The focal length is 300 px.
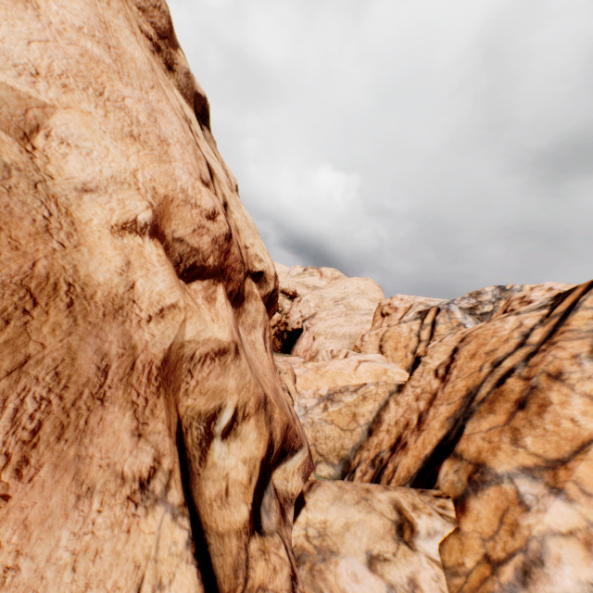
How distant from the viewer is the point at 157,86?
5.12 metres

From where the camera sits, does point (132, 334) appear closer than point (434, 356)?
Yes

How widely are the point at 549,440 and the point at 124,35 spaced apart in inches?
443

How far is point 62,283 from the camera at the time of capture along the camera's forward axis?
2.28m

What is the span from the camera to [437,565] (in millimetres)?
6191

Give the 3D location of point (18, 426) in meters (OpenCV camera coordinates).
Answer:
(-1.69, 0.79, 1.81)

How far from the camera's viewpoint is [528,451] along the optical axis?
6730 millimetres

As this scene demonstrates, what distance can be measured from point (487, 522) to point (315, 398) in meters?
11.9

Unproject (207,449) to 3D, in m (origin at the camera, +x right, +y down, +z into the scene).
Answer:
(-1.11, 1.90, 3.68)

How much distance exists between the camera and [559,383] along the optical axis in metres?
7.52

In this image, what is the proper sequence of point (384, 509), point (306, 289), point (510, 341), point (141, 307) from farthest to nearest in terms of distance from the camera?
point (306, 289), point (510, 341), point (384, 509), point (141, 307)

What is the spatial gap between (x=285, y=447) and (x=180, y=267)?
3.92 m

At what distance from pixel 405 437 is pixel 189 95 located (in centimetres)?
1419

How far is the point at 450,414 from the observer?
10.5 metres

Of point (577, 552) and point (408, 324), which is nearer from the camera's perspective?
point (577, 552)

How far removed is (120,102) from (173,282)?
94.0 inches

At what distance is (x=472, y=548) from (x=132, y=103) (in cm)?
982

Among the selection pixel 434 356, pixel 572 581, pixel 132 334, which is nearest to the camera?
pixel 132 334

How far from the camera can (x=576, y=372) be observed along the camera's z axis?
741cm

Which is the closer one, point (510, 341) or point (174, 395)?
point (174, 395)

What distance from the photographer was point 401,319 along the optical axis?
27250mm

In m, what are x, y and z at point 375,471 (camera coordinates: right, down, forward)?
(3.30, 7.29, 12.37)

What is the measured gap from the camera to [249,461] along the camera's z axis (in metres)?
4.41
